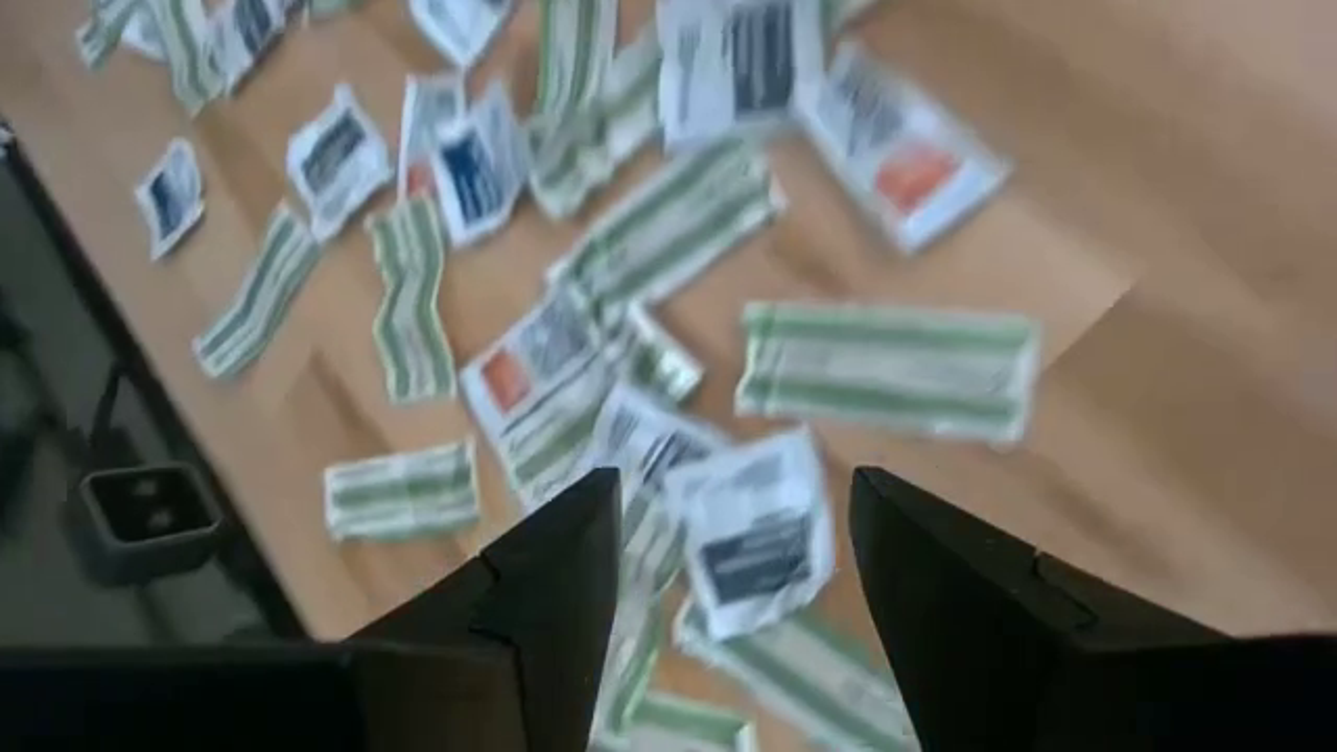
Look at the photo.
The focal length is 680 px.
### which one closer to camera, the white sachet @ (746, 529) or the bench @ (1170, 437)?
the bench

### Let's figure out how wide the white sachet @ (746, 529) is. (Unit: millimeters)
about 50mm

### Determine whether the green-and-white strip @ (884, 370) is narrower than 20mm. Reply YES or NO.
NO

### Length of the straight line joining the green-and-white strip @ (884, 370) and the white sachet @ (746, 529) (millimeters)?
about 65mm

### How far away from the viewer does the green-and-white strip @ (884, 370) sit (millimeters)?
about 199mm

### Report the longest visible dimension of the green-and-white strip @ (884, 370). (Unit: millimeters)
about 83mm

